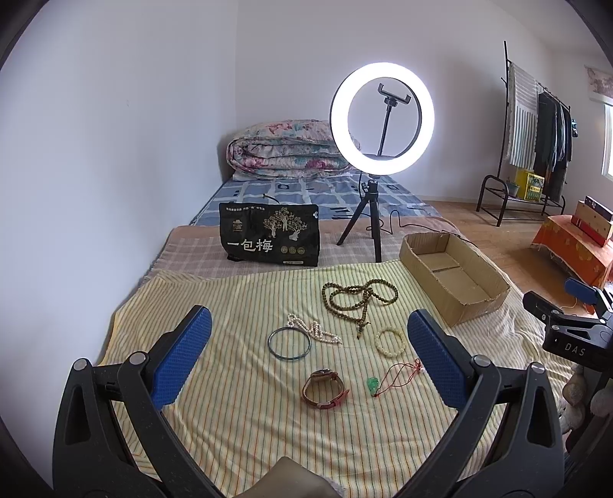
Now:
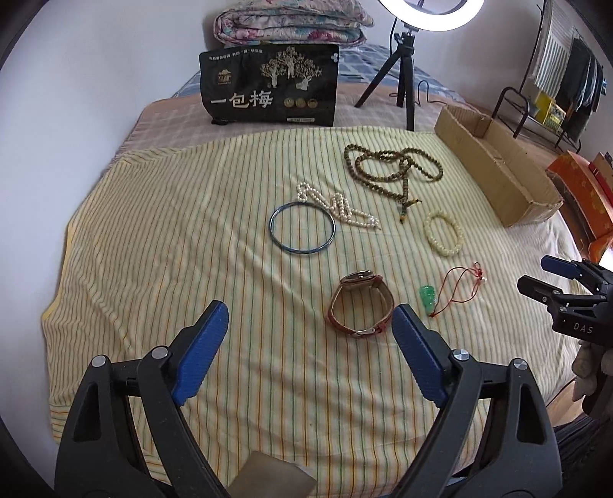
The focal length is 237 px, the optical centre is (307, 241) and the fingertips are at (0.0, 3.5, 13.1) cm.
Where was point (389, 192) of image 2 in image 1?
[351, 317]
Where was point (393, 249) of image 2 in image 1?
[349, 356]
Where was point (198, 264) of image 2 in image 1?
[221, 362]
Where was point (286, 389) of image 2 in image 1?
[274, 436]
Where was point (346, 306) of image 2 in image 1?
[315, 390]
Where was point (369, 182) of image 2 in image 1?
[338, 311]
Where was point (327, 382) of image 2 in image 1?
[300, 433]
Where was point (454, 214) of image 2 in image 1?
[401, 326]
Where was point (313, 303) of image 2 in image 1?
[294, 388]
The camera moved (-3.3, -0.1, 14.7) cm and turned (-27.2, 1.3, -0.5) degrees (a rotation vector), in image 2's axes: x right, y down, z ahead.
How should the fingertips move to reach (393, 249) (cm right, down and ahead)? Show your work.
In image 1: (349, 356)
Lens distortion: small
With the camera's turn undone = (349, 356) rotated by (27.2, -1.3, 0.5) degrees = (339, 236)
Parallax in x = 339 - 393 = -54 px
Pixels from centre = 339 - 307 = 32 px
Depth = (focal length × move right - pixels from centre × move ahead) / parallax = (237 × (-3.3) - 32 × 14.7) / (-54) = (-782.1 - 470.4) / (-54) = -1252.5 / (-54) = 23.2 cm
Right of the camera ≈ 8.8 cm
Down from the camera ≈ 0.9 cm
From the fingertips = (right, down, depth) - fingertips = (8.8, 0.9, 23.2) - (0.0, 3.5, 13.1) = (8.8, -2.6, 10.1) cm
Would the fingertips close on that exact spot? no
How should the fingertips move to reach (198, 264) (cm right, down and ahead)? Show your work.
In image 1: (221, 362)
Lens distortion: too large to triangulate
Depth ≈ 22.3 cm
Right of the camera ≈ -11.1 cm
Down from the camera ≈ 2.4 cm
From the fingertips = (right, down, depth) - fingertips = (-11.1, 2.4, 22.3) - (0.0, 3.5, 13.1) = (-11.1, -1.1, 9.2) cm
Would the fingertips close on that exact spot? no
